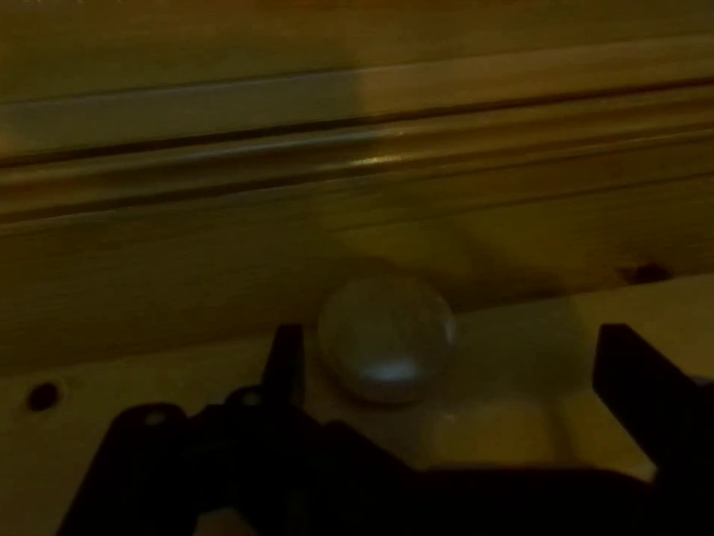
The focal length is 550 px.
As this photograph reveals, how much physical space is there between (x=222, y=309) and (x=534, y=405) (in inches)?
4.42

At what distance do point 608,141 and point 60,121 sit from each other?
23.6 cm

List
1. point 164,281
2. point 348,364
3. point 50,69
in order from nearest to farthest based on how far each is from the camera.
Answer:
point 348,364 → point 164,281 → point 50,69

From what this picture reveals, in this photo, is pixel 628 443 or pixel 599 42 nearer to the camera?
pixel 628 443

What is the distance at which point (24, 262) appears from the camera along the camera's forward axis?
20.3 cm

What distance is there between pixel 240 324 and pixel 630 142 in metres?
0.185

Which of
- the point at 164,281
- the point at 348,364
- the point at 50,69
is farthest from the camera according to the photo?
the point at 50,69

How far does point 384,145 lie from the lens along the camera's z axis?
0.766ft

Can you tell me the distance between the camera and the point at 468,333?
0.190m

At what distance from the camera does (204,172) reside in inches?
8.81

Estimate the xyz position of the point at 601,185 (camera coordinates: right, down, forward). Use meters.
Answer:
(0.102, -0.034, 0.230)

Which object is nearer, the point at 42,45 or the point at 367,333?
the point at 367,333

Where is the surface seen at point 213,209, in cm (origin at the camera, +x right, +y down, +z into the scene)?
(-5.7, -2.3, 21.7)

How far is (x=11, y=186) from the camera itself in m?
0.214

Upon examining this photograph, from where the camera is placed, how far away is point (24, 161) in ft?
0.734

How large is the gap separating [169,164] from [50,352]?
8.5 cm

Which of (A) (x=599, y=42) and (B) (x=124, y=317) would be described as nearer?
(B) (x=124, y=317)

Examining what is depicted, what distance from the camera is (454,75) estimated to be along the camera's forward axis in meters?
0.256

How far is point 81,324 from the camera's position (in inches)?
7.57

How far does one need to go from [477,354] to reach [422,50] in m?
0.154

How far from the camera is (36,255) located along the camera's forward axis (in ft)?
0.672

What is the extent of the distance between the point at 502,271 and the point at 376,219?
5.3cm

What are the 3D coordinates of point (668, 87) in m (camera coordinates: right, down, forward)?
(0.148, -0.086, 0.263)
